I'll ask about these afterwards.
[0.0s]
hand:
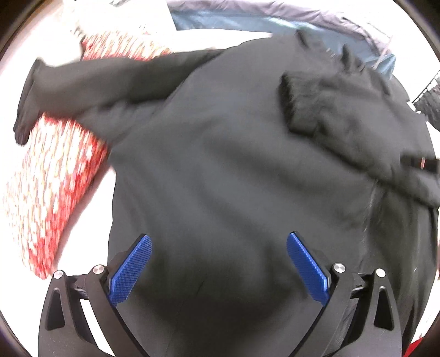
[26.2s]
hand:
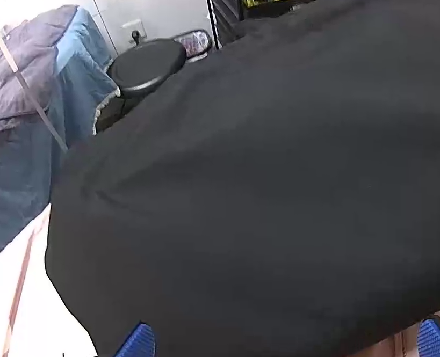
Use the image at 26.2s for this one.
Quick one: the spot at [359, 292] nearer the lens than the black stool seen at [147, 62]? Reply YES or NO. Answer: YES
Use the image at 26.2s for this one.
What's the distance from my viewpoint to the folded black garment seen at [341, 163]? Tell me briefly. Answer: 15.4 cm.
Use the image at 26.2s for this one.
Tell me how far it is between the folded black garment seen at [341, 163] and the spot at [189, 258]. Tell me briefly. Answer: Somewhere around 9.0 cm.
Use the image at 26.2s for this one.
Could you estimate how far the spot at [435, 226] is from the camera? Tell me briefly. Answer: Estimated at 12.7 cm.
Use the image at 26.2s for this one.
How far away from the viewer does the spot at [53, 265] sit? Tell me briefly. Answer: Roughly 20.6 cm from the viewpoint.
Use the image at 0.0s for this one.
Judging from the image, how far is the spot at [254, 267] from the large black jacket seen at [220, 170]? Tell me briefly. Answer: Roughly 10.2 cm.
